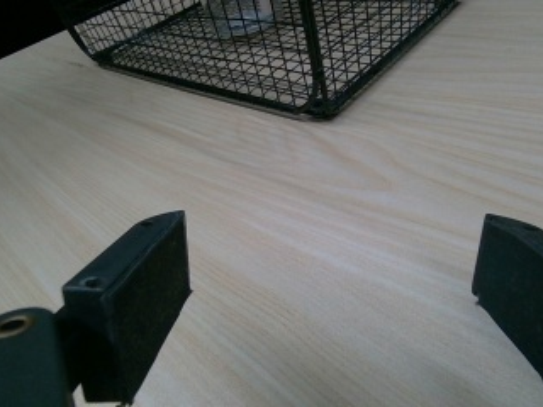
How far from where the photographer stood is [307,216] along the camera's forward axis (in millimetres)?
174

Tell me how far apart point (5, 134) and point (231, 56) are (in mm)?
211

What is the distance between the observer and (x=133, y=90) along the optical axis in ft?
1.111

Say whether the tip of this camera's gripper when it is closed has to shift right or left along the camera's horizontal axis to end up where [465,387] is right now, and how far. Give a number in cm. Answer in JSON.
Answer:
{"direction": "right", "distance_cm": 4.2}

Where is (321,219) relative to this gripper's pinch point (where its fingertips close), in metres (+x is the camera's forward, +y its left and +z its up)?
(0.059, -0.007, -0.001)

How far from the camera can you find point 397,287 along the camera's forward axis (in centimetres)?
13.6

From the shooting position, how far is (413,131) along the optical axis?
19.8 cm

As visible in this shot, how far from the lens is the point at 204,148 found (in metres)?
0.240

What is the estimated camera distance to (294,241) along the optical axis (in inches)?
6.51

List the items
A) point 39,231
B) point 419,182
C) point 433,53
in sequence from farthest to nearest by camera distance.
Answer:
point 433,53 → point 39,231 → point 419,182

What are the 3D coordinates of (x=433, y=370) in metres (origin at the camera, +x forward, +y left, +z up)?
(0.112, -0.051, -0.053)

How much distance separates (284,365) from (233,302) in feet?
0.114

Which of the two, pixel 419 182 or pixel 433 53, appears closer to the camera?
pixel 419 182

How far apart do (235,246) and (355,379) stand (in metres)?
0.080

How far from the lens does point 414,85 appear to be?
0.755 feet

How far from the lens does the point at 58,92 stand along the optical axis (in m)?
0.386

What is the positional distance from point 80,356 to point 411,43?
28.0cm

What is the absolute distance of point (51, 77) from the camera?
1.406ft

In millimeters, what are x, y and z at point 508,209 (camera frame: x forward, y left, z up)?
(147, -98, -3)

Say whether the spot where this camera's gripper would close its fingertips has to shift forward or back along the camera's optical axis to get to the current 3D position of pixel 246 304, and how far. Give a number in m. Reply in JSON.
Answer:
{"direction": "forward", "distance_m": 0.037}

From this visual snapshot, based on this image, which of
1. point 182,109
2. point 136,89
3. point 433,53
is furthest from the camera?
point 136,89

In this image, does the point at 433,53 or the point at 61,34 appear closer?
the point at 433,53

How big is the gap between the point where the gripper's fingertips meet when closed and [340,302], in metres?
0.042

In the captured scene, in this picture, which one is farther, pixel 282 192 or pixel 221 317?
pixel 282 192

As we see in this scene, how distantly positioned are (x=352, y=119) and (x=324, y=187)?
6.0 cm

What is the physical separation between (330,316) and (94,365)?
88mm

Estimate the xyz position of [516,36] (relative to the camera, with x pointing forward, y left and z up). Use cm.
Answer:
(24.2, -16.9, 11.5)
